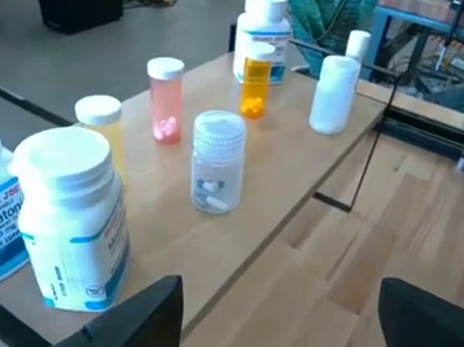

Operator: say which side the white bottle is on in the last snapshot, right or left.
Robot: left
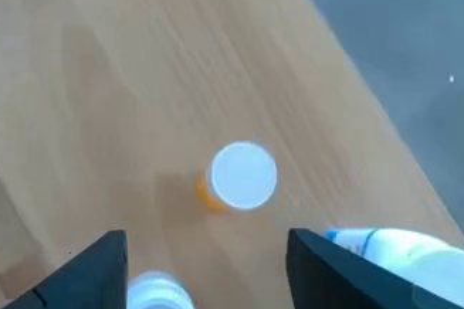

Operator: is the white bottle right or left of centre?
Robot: right
